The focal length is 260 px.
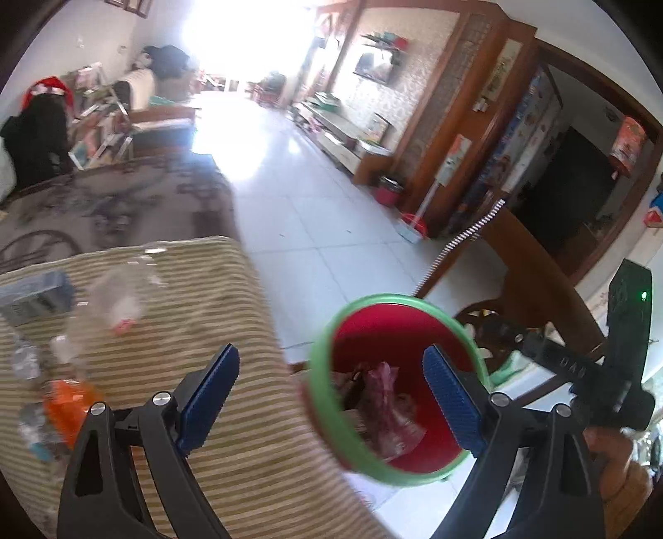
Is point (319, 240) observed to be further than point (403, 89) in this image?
No

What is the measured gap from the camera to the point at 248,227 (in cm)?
151.1

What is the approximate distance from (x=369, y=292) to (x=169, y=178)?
1.23m

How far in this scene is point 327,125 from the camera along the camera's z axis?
2626 mm

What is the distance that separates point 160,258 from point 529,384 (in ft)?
5.56

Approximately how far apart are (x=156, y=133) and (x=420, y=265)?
2235 millimetres

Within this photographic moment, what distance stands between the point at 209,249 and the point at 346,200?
1.91m

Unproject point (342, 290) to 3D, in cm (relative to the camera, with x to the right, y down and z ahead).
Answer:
(5.2, 6.0, 142.4)

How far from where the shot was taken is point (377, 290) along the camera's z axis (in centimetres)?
151.4

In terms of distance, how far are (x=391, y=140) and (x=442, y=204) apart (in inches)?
38.28

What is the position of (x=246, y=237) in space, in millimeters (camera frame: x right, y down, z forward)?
(-514, -246, 1448)

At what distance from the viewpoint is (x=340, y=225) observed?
6.015ft

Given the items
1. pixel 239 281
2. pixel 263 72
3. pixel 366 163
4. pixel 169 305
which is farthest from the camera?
pixel 263 72

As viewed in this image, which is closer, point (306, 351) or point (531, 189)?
point (306, 351)

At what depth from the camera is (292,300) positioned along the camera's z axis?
4.138ft

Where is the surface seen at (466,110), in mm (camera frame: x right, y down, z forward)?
(1091, -1380, 1532)

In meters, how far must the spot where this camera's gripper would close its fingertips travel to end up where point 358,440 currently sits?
0.11

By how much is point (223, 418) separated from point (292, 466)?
8.3cm

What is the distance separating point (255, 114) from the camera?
3.28 meters

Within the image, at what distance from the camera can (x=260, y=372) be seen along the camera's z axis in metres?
0.26

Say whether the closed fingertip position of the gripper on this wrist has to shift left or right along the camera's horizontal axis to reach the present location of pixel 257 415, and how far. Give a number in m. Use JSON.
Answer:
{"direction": "left", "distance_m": 0.075}

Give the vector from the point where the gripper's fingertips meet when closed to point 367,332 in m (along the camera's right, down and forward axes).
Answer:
(0.048, 0.038, 0.213)

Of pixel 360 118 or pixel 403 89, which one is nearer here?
pixel 403 89

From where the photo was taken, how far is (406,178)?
2.22 meters

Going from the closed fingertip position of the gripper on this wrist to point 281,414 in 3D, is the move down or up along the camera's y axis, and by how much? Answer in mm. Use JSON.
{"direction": "down", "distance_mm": 105}

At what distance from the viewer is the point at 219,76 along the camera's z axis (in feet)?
11.44

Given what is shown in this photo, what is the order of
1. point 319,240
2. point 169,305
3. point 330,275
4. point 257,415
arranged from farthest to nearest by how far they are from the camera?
point 319,240 → point 330,275 → point 169,305 → point 257,415
